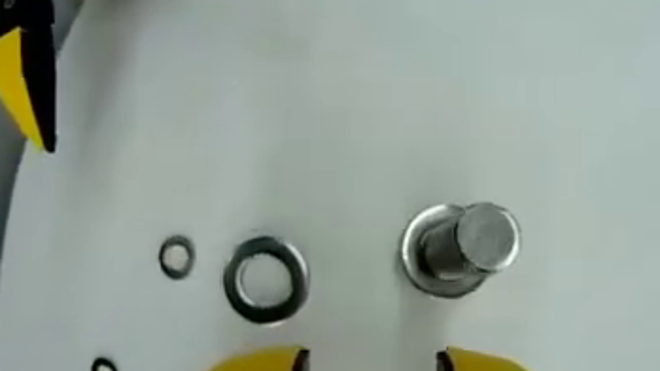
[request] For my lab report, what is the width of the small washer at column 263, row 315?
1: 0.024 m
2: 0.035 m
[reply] 2: 0.035 m
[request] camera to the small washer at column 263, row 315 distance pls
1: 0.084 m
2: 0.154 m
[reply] 2: 0.154 m
